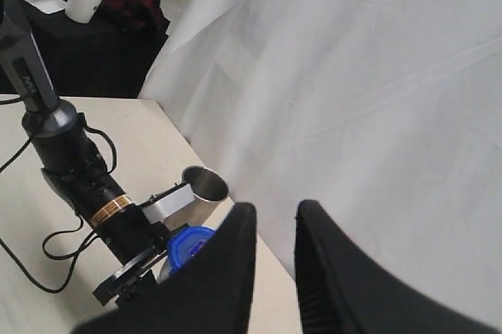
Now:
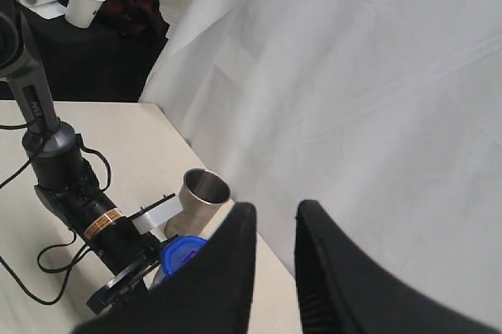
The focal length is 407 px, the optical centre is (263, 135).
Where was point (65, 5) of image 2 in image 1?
[66, 0]
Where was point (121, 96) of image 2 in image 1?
[121, 92]
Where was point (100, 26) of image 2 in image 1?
[100, 22]
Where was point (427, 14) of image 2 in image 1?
[428, 15]
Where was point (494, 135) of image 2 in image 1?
[493, 137]
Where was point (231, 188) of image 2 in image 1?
[230, 186]
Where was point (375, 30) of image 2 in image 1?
[376, 30]
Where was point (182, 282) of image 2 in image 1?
on the gripper
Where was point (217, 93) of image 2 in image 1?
[217, 91]
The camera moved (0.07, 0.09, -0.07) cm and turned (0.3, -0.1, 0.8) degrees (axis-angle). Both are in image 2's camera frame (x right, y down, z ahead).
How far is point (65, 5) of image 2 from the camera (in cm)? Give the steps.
Match in image 1: (66, 0)
Lens distortion: small
Without the rotation = (66, 0) rotated by (-0.3, 0.1, -0.8) degrees = (65, 5)
Disparity in x = 65 - 65 = 0 px, too small to triangulate
Depth by eye ≈ 101.2 cm
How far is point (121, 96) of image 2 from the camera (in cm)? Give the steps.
Match in image 1: (121, 92)
Lens distortion: small
Without the rotation = (121, 92) rotated by (-0.3, 0.1, -0.8) degrees = (121, 96)
Disparity in x = 121 - 121 = 0 px, too small to triangulate
Depth by eye ≈ 114.9 cm
